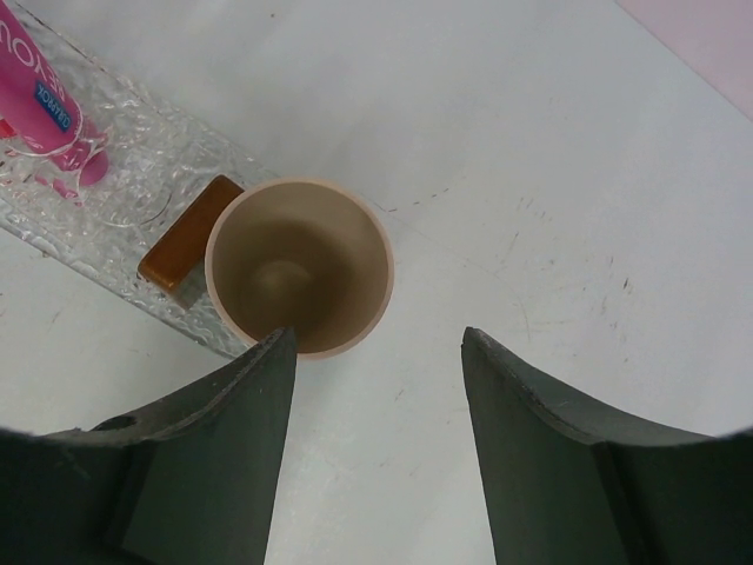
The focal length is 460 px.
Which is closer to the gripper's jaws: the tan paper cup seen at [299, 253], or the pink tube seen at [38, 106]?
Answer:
tan paper cup
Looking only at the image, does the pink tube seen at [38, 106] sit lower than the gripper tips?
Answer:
no
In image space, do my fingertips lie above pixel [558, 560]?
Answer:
yes
